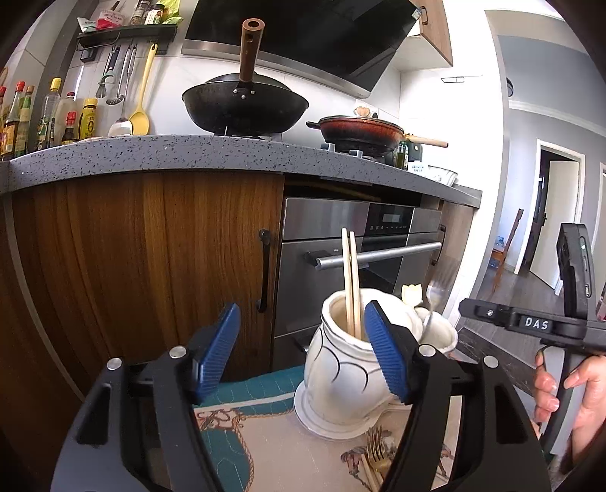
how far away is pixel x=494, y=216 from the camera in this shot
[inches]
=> 32.2 in
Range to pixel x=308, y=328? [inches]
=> 20.0 in
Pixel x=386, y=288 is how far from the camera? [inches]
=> 24.7 in
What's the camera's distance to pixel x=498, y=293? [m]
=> 1.694 m
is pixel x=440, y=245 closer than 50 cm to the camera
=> no
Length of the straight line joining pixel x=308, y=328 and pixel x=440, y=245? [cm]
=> 48.4 cm
